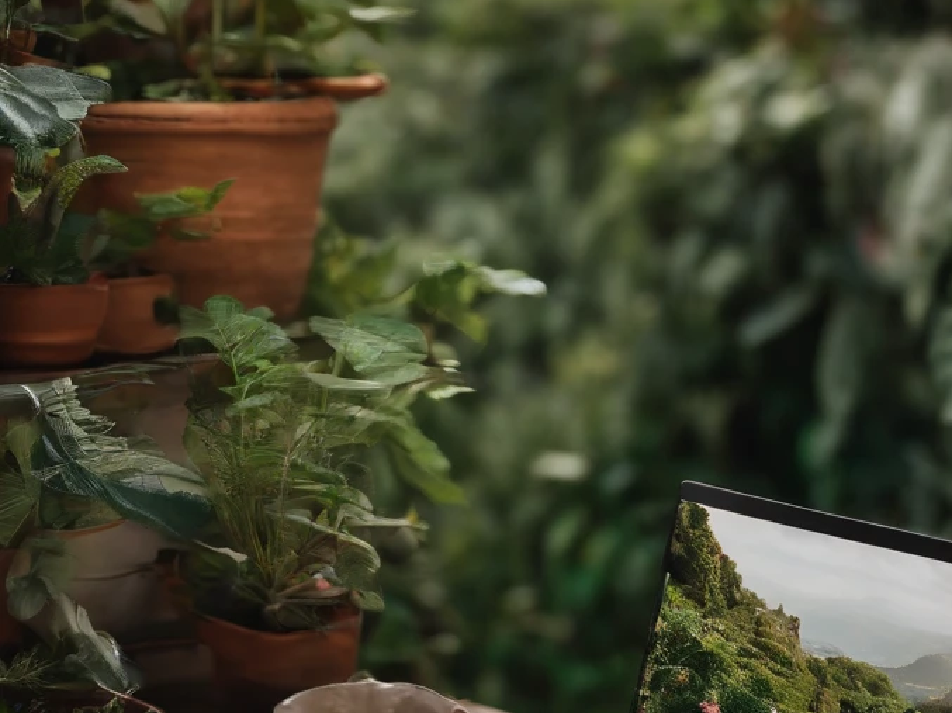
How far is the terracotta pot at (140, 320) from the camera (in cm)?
151.1
